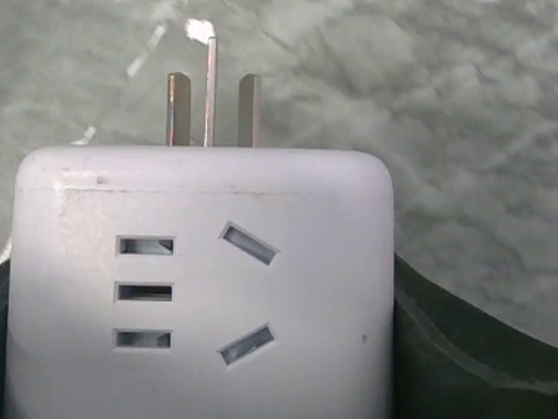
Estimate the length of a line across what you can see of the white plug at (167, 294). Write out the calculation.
Real span: about 5.5 cm
Endpoints: (11, 294), (392, 294)
Span in the image = 392 - 11 = 381 px
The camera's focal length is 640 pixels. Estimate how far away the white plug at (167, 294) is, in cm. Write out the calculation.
Distance from the camera = focal length * real span / span in the image = 640 * 5.5 / 381 = 9.2 cm
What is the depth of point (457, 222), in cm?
16.0
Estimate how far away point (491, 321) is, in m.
0.090
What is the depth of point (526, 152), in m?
0.156
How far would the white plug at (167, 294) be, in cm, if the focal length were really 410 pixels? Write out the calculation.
Distance from the camera = focal length * real span / span in the image = 410 * 5.5 / 381 = 5.9 cm
